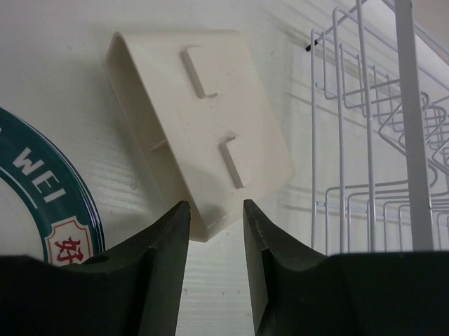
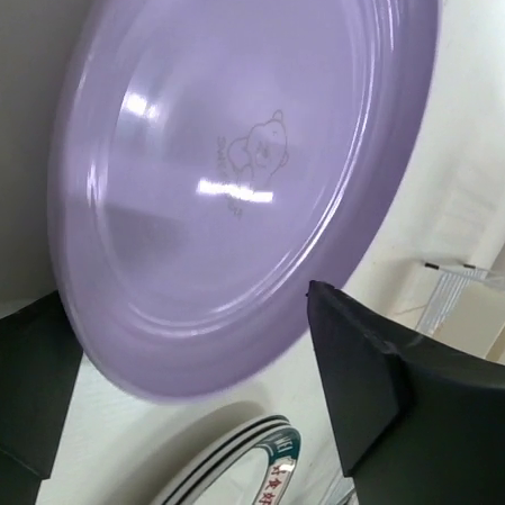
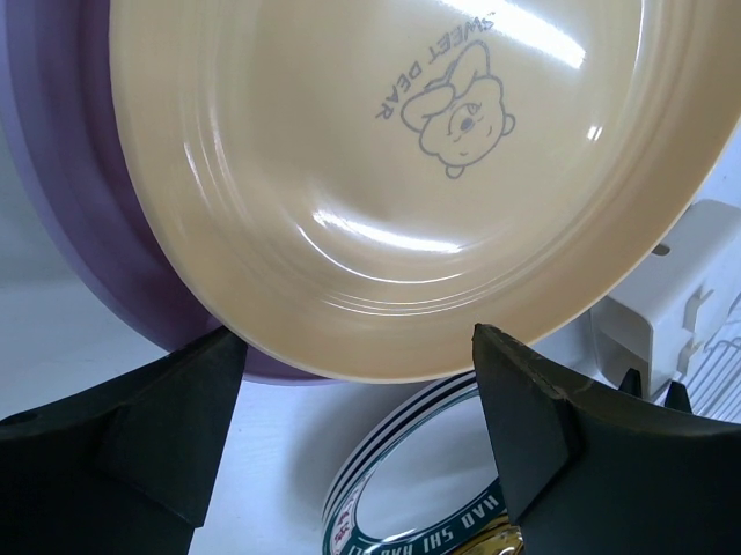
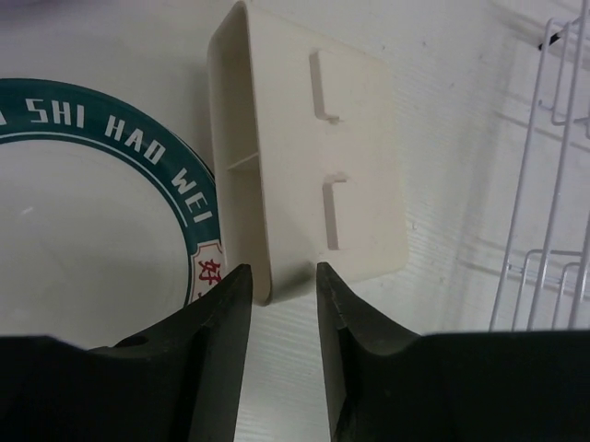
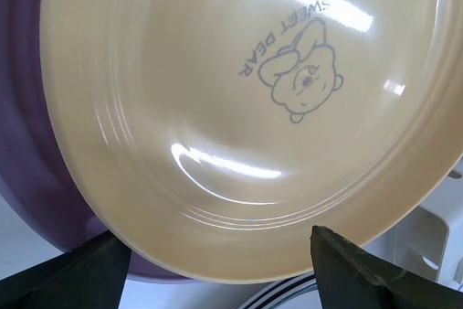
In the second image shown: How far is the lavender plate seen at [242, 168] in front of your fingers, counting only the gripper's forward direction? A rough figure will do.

It's 49 mm.

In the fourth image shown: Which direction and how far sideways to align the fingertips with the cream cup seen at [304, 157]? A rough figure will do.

It's 9 mm right.

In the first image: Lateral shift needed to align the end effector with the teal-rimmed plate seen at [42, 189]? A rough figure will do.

Best guess: 84 mm left.

